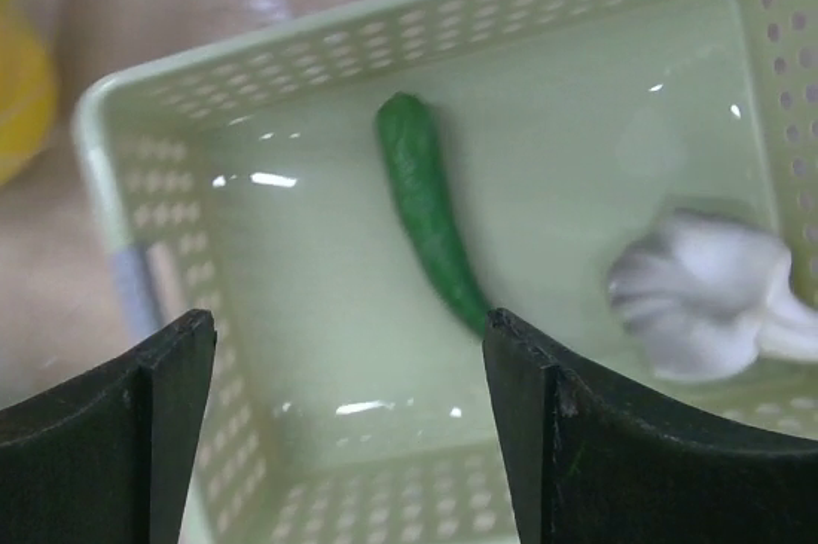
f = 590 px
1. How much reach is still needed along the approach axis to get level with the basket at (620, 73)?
Around 0.157 m to go.
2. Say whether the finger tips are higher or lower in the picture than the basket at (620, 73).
In the picture, the finger tips appear lower than the basket at (620, 73).
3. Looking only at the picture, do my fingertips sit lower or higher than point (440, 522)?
The fingertips are higher in the picture.
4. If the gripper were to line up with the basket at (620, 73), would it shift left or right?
Right!
